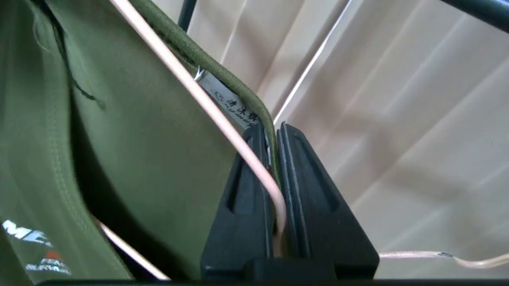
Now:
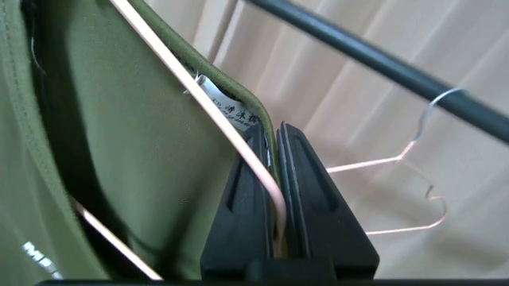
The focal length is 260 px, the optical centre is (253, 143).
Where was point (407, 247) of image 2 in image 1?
out of view
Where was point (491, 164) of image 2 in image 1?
out of view
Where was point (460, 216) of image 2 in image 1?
out of view
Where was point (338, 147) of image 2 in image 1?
[458, 185]
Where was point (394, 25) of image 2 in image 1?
out of view
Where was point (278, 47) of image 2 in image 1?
[403, 55]
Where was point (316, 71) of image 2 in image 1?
[450, 90]
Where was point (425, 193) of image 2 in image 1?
out of view
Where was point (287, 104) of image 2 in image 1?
[399, 124]
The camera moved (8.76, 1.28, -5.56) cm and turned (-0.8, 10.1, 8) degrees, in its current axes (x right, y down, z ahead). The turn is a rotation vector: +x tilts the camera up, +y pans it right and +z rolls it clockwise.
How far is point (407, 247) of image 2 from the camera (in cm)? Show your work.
Same point in image 1: out of view, so can't triangulate
Depth ≈ 56.3 cm
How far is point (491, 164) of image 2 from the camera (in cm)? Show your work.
Same point in image 1: out of view, so can't triangulate
Depth ≈ 43.5 cm
